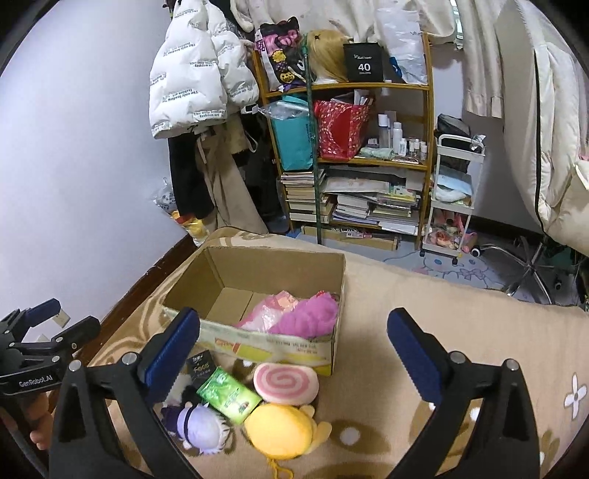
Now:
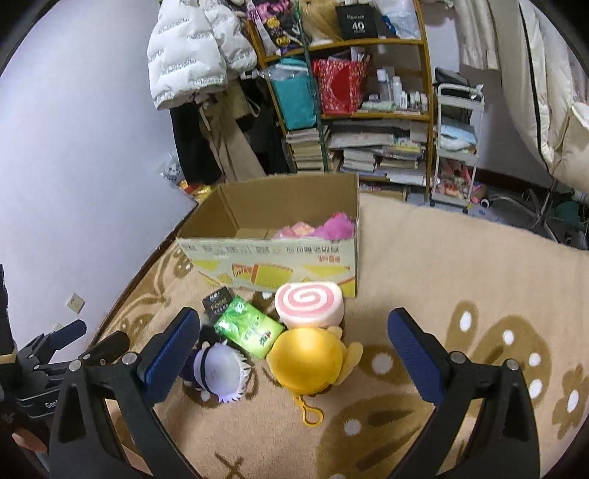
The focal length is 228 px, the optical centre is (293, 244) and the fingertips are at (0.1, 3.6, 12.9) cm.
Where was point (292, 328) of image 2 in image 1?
[268, 403]
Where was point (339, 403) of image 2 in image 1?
[309, 466]
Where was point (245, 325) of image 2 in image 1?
[225, 395]
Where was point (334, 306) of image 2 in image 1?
[308, 391]
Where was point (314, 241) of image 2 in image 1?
[293, 338]
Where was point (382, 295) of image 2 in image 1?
[359, 369]
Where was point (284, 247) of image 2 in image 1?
[264, 338]
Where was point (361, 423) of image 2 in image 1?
out of view
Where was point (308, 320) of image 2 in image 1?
[282, 400]
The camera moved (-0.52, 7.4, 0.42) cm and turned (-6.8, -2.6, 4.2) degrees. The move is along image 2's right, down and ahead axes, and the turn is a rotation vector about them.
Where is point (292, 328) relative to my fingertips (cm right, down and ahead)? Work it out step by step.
In image 1: (268, 403)
Lens distortion: too large to triangulate
Depth ≈ 25.5 cm
Right of the camera ≈ -0.1 cm
Down from the camera ≈ 9.9 cm
Offset = (right, down, depth) - fingertips = (-0.1, 9.9, 25.5) - (0.1, 3.6, 12.9) = (-0.2, 6.3, 12.6) cm
Would closing now pinch that exact spot? no
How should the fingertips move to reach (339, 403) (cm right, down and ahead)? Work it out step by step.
In image 1: (309, 466)
Lens distortion: too large to triangulate
Depth ≈ 21.1 cm
Right of the camera ≈ 5.3 cm
Down from the camera ≈ 18.2 cm
Offset = (right, down, depth) - fingertips = (5.3, 18.2, 21.1) - (0.1, 3.6, 12.9) = (5.2, 14.6, 8.2) cm
Would closing now pinch that exact spot? no
